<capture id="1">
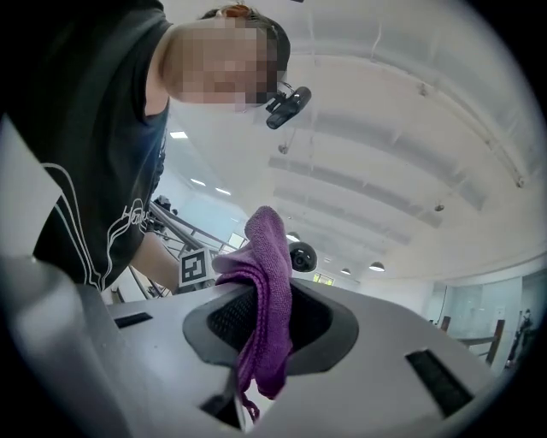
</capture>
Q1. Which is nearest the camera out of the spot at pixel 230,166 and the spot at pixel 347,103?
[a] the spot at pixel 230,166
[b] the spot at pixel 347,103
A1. [b]

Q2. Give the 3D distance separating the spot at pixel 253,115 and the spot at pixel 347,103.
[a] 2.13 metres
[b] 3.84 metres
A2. [a]

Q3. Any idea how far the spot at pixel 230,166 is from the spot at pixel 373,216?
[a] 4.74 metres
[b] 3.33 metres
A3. [a]

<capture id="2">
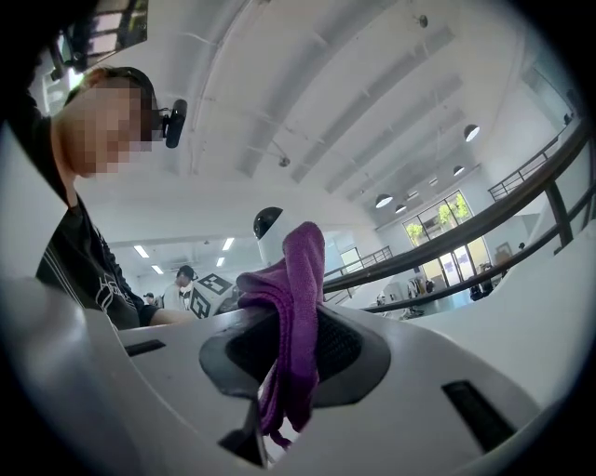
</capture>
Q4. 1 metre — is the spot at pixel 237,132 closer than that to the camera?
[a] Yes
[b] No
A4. [b]

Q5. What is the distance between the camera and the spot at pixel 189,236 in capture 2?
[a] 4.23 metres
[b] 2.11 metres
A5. [b]

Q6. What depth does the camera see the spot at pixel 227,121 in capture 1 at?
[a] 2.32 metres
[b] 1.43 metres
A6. [a]

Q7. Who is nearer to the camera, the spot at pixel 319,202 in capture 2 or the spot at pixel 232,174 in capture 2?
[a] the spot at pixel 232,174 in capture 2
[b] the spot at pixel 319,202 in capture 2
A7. [a]

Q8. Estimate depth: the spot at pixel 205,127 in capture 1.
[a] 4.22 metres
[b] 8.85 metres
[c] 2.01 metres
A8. [c]

